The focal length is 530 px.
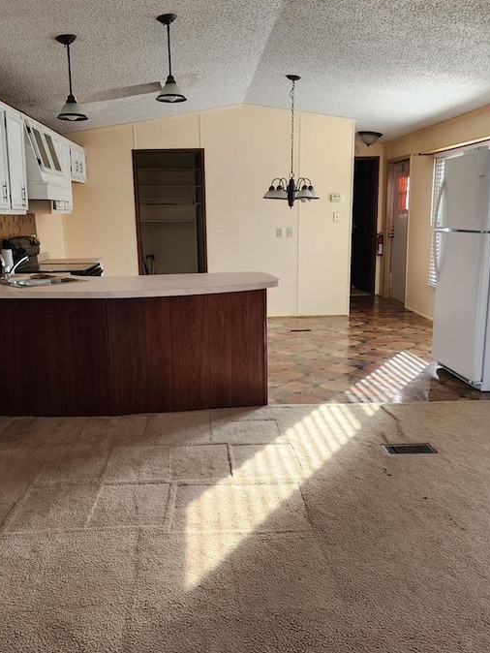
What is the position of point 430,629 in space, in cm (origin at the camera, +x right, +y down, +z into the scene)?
(61, 100, 181)

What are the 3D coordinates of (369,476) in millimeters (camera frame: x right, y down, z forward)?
(648, 781, 2840)

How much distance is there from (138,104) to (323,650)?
198 inches

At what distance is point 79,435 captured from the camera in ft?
10.9

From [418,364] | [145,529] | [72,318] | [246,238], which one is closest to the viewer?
[145,529]

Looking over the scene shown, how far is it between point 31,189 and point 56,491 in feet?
8.79

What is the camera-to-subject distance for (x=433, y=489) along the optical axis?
8.90 ft

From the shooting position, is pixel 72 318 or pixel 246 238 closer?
pixel 72 318

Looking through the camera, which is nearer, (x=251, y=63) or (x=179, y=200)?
(x=251, y=63)

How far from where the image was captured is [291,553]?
2.19 metres

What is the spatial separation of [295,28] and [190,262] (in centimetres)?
414

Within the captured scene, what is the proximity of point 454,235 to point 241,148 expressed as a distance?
308 cm

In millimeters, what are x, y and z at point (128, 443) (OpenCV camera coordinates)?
(-704, 702, 3207)

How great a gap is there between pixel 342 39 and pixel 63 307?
2800 millimetres

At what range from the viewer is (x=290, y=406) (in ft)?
12.5

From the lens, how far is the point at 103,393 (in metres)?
3.60

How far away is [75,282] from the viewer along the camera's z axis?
3.78 meters

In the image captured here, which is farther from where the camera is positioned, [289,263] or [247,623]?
[289,263]

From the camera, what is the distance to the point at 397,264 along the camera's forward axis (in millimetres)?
8102

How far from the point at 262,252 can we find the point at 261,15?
133 inches

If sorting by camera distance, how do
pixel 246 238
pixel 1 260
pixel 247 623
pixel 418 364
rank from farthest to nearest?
pixel 246 238 → pixel 418 364 → pixel 1 260 → pixel 247 623

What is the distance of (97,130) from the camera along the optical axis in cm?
616

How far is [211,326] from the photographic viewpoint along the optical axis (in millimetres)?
3635
